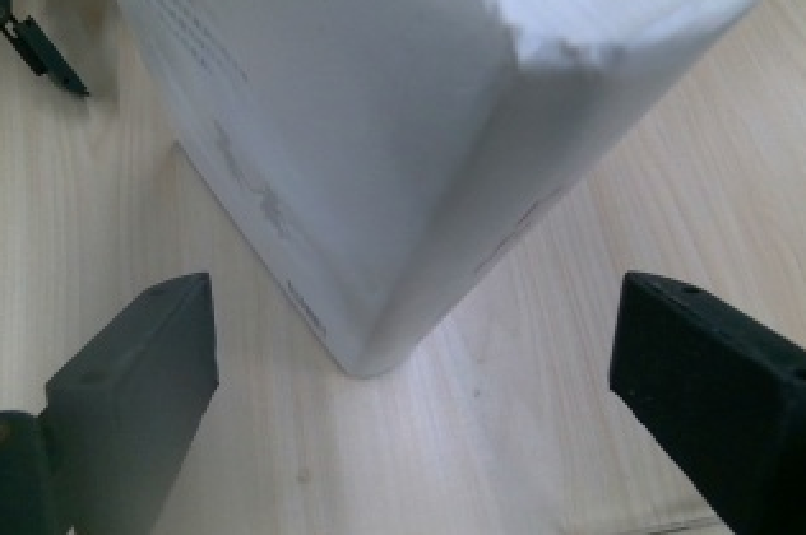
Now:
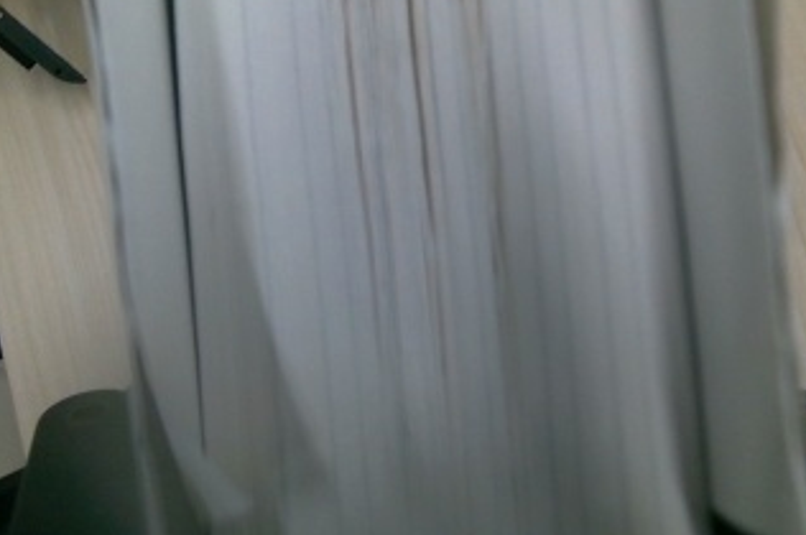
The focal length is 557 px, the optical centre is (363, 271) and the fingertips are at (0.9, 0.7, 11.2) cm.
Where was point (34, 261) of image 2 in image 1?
out of view
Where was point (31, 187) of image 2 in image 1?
[4, 181]
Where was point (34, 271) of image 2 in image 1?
out of view
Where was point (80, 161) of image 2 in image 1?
[57, 166]
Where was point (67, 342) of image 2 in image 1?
[1, 337]
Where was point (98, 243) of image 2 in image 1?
[57, 239]
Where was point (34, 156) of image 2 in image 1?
[14, 156]
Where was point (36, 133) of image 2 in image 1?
[23, 136]
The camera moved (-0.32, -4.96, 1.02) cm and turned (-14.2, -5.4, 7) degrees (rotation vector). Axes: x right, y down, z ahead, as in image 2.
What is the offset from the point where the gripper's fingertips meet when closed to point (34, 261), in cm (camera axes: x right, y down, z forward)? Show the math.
In image 1: out of view, so can't triangulate
Depth by eye ≈ 24.8 cm
Right of the camera ≈ -14.8 cm
Down from the camera ≈ -0.5 cm
Offset = (right, down, depth) − fingertips = (-14.8, -0.5, 24.8) − (0.9, 0.7, 11.2) = (-15.7, -1.2, 13.6) cm
Would closing now pinch that exact spot? no
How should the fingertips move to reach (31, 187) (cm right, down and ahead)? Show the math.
In image 1: (4, 181)
Lens distortion: small
With the camera's turn undone = (4, 181) rotated by (14.2, 5.4, -7) degrees = (38, 83)
Parallax in y = 83 − 187 = -104 px
Pixels from centre = 83 − 271 = -188 px
Depth = (focal length × move down − pixels from centre × move ahead) / parallax = (557 × (-4.96) − (-188) × 1.02) / (-104) = (-2762.72 − (-191.76)) / (-104) = -2570.96 / (-104) = 24.7 cm
Right of the camera ≈ -14.9 cm
Down from the camera ≈ -3.8 cm
Offset = (right, down, depth) − fingertips = (-14.9, -3.8, 24.7) − (0.9, 0.7, 11.2) = (-15.8, -4.5, 13.5) cm
Would closing now pinch that exact spot? no
